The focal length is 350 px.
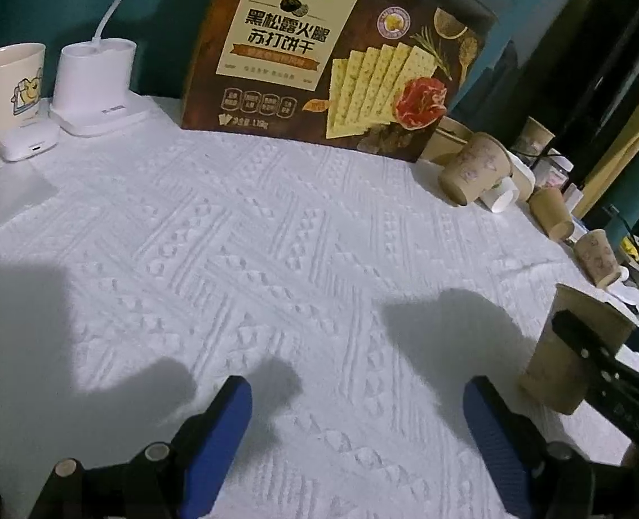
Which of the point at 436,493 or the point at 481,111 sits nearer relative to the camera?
the point at 436,493

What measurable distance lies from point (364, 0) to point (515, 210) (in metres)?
0.429

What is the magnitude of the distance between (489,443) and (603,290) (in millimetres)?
595

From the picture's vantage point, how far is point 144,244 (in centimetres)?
20.4

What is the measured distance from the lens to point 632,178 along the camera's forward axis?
0.808m

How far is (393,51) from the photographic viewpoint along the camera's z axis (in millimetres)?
341

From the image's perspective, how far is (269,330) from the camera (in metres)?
0.194

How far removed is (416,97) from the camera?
0.403 meters

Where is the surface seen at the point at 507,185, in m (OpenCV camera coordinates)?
(0.270, -0.113, 0.443)

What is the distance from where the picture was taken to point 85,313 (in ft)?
0.506

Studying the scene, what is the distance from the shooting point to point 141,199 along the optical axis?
0.231 meters

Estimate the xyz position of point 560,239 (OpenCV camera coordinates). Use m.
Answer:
(0.424, -0.045, 0.507)

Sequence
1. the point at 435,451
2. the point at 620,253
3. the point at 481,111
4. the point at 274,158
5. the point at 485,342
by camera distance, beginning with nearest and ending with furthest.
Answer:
the point at 435,451, the point at 485,342, the point at 274,158, the point at 620,253, the point at 481,111

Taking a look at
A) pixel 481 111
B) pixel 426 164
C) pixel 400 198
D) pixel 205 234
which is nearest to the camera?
pixel 205 234

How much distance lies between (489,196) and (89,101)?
20.47 inches

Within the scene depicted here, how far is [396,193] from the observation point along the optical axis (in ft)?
1.279

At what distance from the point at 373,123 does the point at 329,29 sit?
0.144 metres

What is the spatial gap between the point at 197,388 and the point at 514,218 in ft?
1.748

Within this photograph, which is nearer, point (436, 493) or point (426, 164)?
point (436, 493)

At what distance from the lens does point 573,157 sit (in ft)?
3.209

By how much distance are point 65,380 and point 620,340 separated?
1.074ft

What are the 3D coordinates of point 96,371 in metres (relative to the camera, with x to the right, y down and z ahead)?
(-0.110, 0.050, 0.136)

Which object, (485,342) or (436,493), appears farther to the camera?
(485,342)
